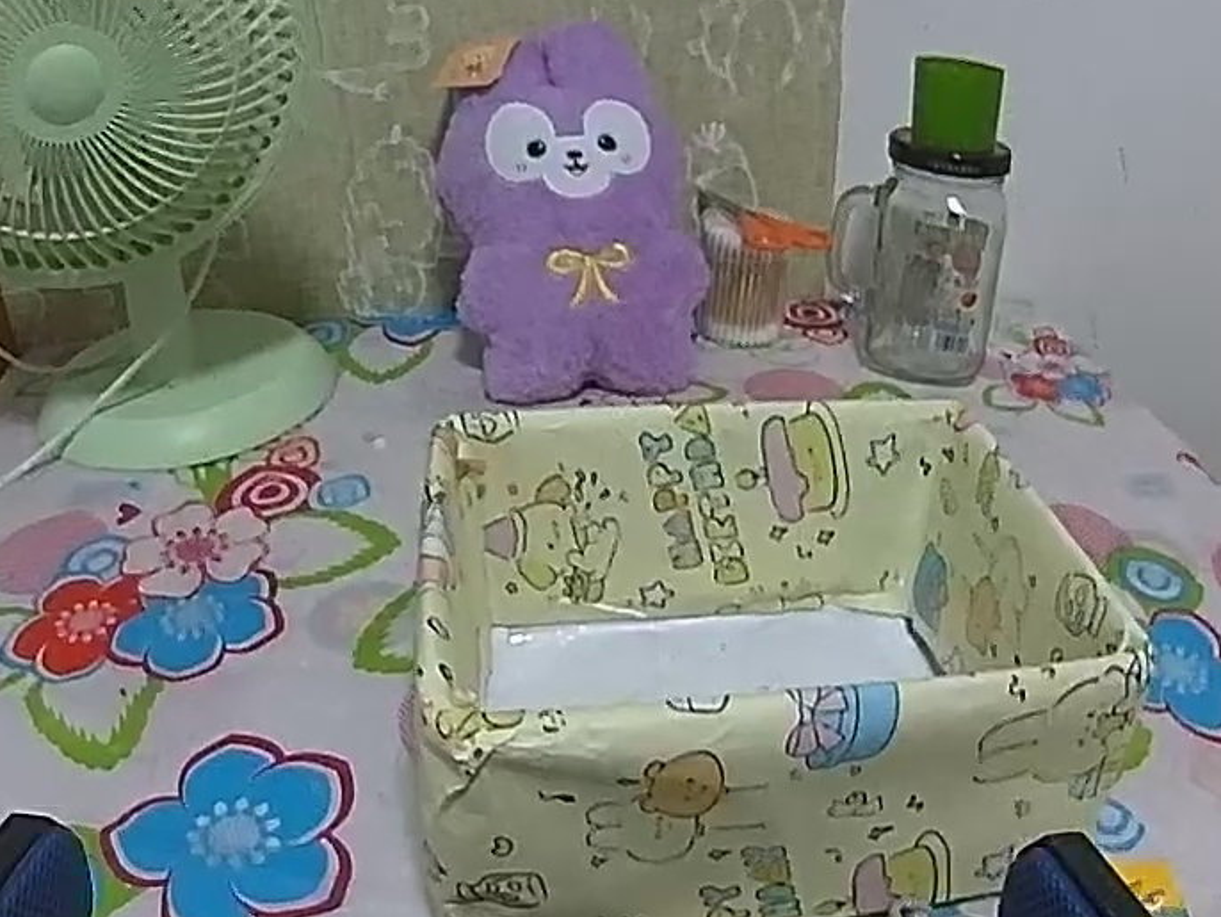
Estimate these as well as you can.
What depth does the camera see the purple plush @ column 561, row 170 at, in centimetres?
It's roughly 56.9 cm from the lens.
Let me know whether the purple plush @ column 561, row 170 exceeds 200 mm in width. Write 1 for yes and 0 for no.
0
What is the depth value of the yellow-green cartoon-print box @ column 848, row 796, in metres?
The depth is 0.271 m.
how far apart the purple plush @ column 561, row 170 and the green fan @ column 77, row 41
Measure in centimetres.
Estimated: 27.0 cm.
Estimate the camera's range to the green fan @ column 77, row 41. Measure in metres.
Depth: 0.388 m.
